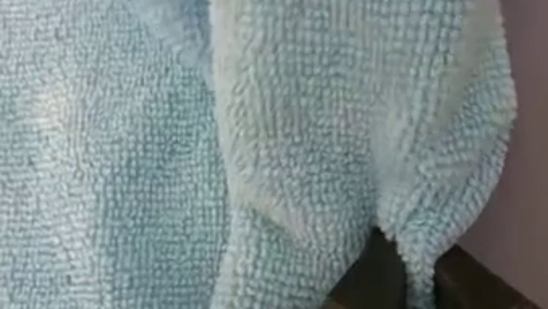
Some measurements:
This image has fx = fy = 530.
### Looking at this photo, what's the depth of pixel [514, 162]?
roughly 0.111 m

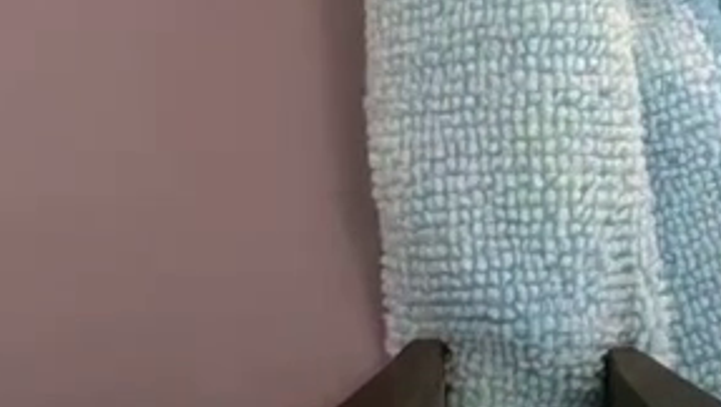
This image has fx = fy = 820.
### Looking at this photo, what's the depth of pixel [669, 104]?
roughly 0.114 m

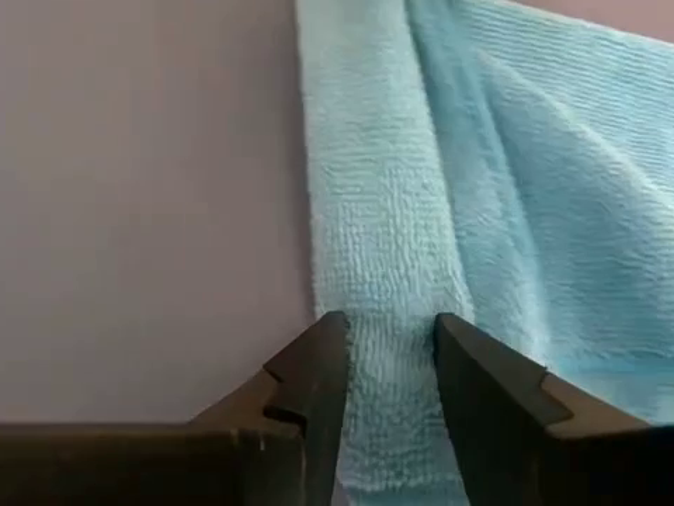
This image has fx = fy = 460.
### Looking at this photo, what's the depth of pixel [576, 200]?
roughly 0.126 m

